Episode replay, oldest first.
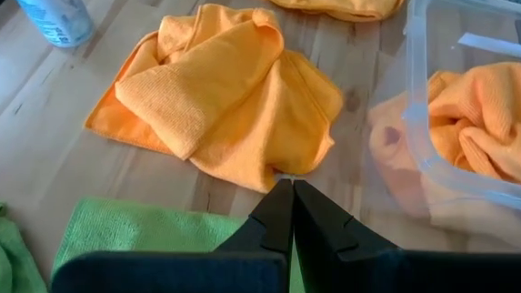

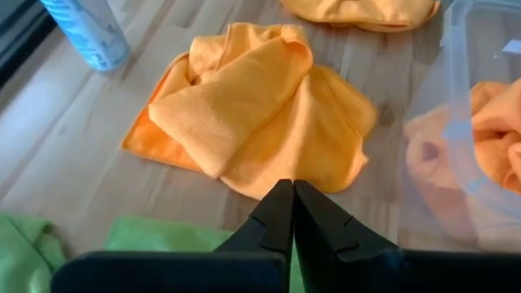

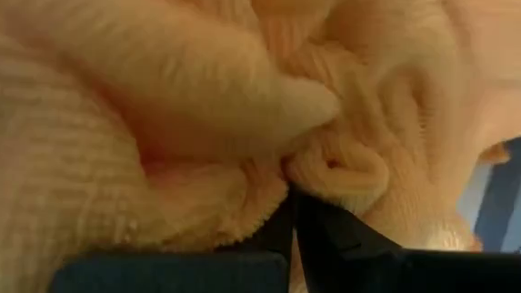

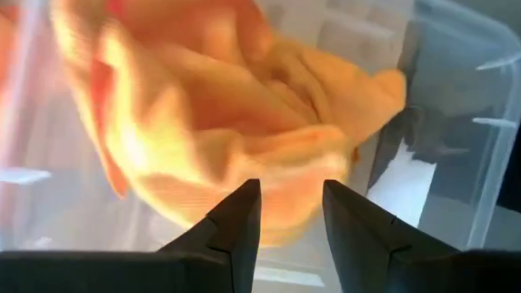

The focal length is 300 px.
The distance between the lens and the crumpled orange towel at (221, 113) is 15.0 centimeters.
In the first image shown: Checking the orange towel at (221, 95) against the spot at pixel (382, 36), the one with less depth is the orange towel at (221, 95).
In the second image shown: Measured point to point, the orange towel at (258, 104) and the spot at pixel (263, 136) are 3.5 centimeters apart.
